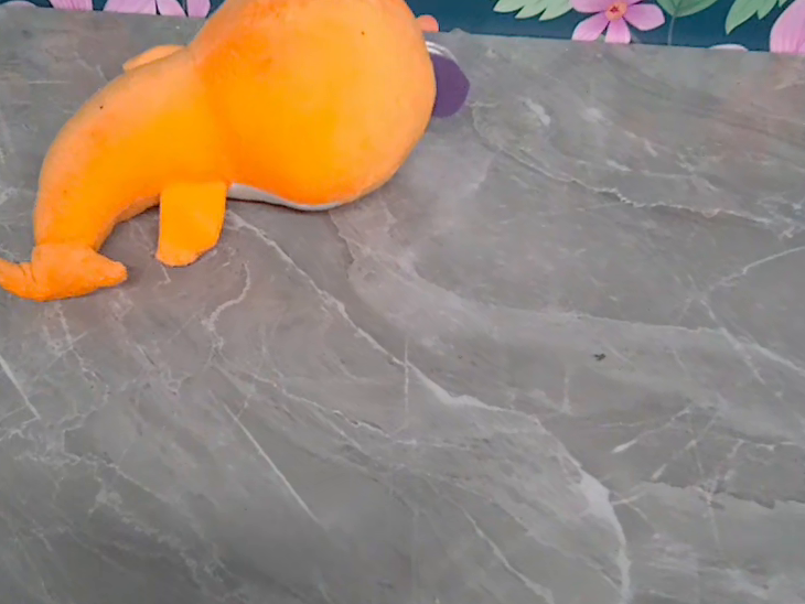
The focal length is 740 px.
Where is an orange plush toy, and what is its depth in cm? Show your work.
Pixel: (243, 120)
Opposite edges: (39, 189), (424, 42)
Span in pixels = sqrt((424 - 39)^2 + (189 - 42)^2) = 412 px
Actual span ≈ 18.8 cm
Distance from the camera = focal length * actual span / span in pixels = 740 * 18.8 / 412 = 33.8 cm
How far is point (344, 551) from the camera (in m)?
0.273
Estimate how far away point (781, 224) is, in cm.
37.3
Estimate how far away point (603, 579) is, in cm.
26.5
